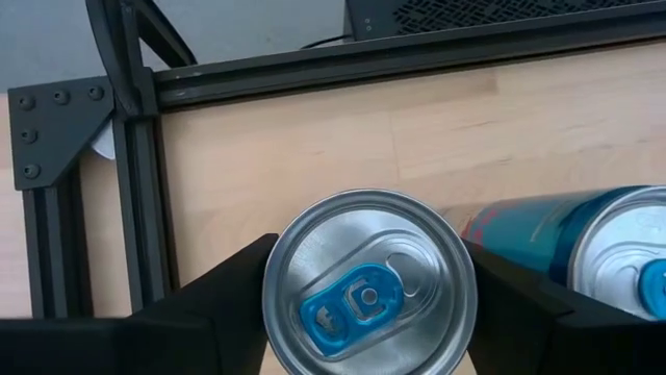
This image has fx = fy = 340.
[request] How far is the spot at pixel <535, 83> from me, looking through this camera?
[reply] Along the camera's viewing axis, the spot at pixel <535, 83> is 22.6cm out.
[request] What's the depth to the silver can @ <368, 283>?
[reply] The silver can @ <368, 283> sits 8.1cm from the camera.
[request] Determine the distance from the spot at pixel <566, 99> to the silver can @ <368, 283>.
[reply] The actual distance between the spot at pixel <566, 99> and the silver can @ <368, 283> is close to 22.2cm.
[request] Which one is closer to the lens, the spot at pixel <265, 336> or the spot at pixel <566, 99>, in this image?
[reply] Of the two, the spot at pixel <265, 336> and the spot at pixel <566, 99>, the one nearest the camera is the spot at pixel <265, 336>.
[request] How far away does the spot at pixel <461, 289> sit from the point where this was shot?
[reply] The depth of the spot at pixel <461, 289> is 8.1cm.
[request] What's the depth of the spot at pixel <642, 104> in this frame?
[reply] The image puts the spot at pixel <642, 104> at a depth of 22.4cm.
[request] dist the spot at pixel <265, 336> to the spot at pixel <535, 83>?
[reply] The spot at pixel <535, 83> lies at a distance from the spot at pixel <265, 336> of about 23.5cm.
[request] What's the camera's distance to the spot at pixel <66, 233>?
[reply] The depth of the spot at pixel <66, 233> is 20.2cm.
